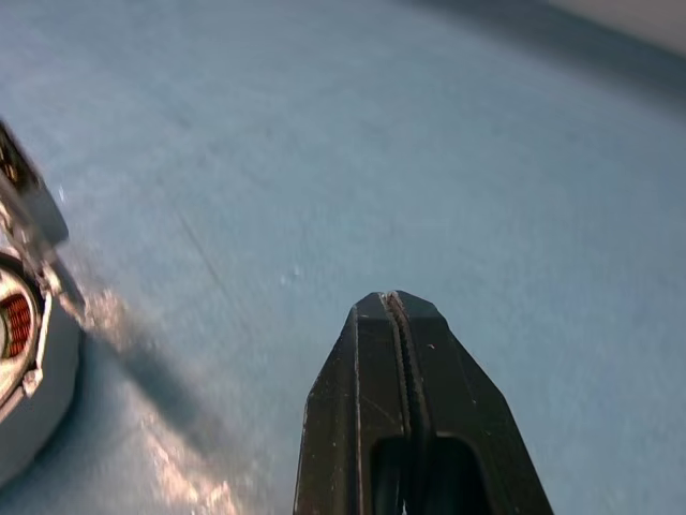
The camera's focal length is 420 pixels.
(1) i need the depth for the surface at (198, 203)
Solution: 22.0cm
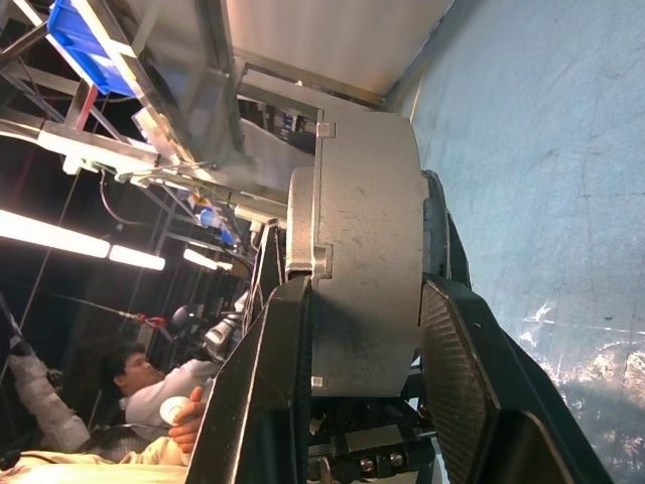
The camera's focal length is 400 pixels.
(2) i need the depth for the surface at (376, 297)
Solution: 9.0cm
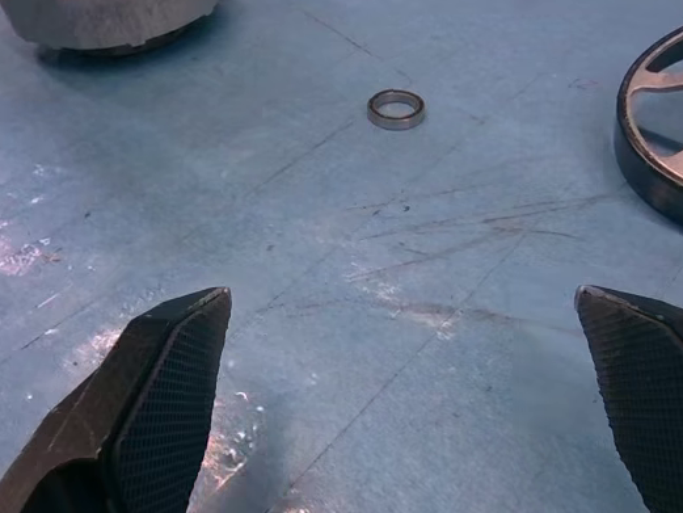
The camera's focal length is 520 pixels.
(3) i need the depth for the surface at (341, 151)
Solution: 18.0cm
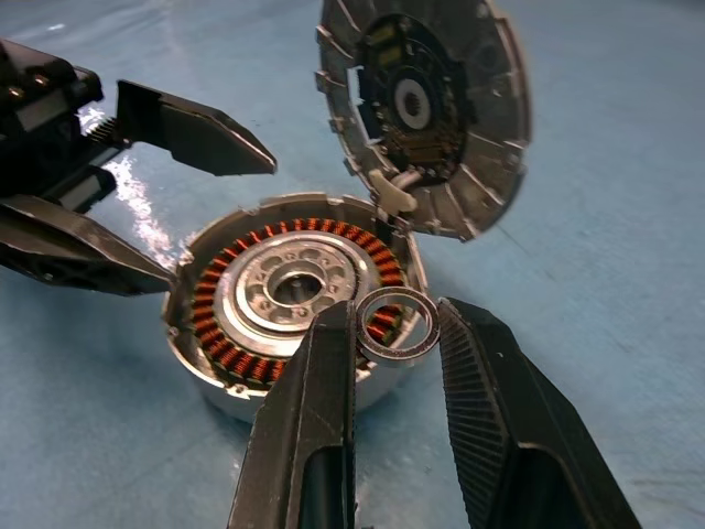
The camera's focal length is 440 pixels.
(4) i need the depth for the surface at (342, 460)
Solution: 6.1cm
